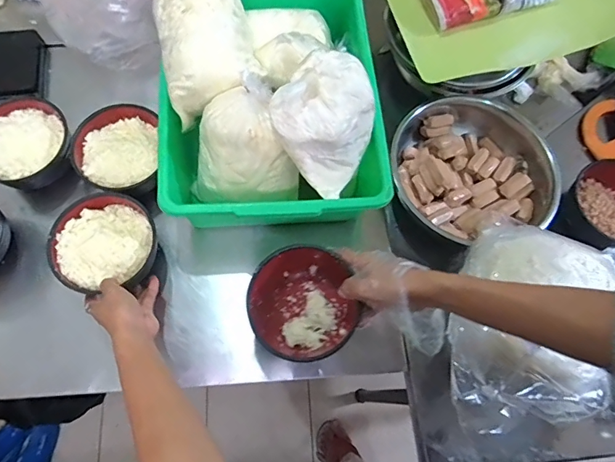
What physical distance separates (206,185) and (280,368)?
0.914ft

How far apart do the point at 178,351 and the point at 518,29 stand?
26.98 inches

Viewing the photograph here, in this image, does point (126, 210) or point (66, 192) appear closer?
point (126, 210)

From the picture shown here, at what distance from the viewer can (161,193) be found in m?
0.557

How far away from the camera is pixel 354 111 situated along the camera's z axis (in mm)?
529

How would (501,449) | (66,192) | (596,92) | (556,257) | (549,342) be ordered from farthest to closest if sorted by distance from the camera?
1. (596,92)
2. (66,192)
3. (501,449)
4. (556,257)
5. (549,342)

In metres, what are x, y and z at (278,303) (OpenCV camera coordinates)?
(-0.041, 0.100, 0.612)

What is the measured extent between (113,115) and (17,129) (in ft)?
0.454

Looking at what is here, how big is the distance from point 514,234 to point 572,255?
75mm

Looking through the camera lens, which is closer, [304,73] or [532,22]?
[304,73]

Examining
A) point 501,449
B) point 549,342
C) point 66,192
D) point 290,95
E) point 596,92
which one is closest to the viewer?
point 549,342

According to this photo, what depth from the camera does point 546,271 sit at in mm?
558

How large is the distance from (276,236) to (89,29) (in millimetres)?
434

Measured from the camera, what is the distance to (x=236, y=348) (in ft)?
2.038

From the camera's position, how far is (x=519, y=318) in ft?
1.403

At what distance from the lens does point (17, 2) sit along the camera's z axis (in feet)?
2.581

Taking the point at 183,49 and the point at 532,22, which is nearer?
the point at 183,49

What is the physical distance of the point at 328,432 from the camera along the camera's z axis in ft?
4.151

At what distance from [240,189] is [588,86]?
667 millimetres

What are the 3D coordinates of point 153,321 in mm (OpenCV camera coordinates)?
(-184, 107, 518)

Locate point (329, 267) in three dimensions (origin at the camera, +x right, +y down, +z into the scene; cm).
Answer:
(2.9, 5.0, 61.3)

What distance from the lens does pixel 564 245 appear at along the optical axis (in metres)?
0.577

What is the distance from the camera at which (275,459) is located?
1.267 meters
